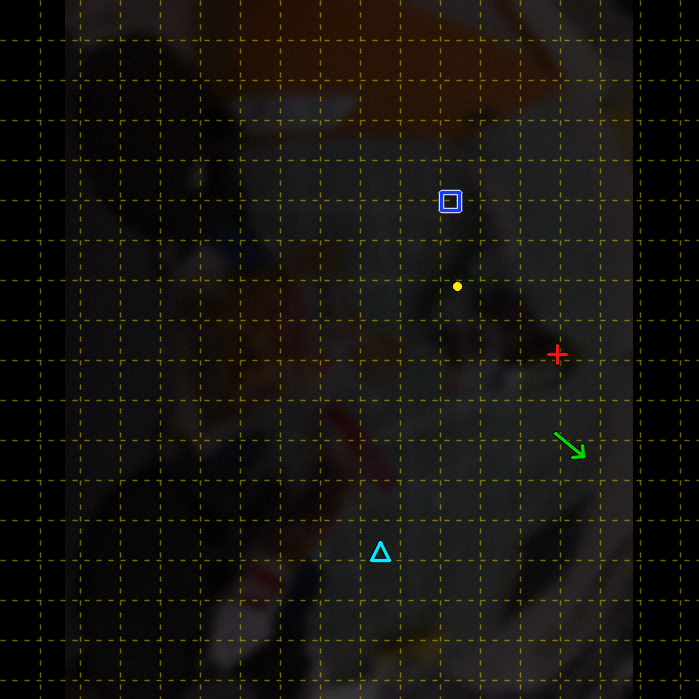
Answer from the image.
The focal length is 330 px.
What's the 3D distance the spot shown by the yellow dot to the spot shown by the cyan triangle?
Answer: 19.3 centimeters
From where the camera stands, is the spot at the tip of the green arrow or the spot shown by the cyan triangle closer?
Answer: the spot shown by the cyan triangle
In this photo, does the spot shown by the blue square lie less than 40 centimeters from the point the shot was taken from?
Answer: yep
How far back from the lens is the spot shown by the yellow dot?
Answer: 19.7 centimeters
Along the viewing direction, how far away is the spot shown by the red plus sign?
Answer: 21.0 centimeters
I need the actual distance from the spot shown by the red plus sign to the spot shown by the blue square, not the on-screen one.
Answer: 14.4 centimeters
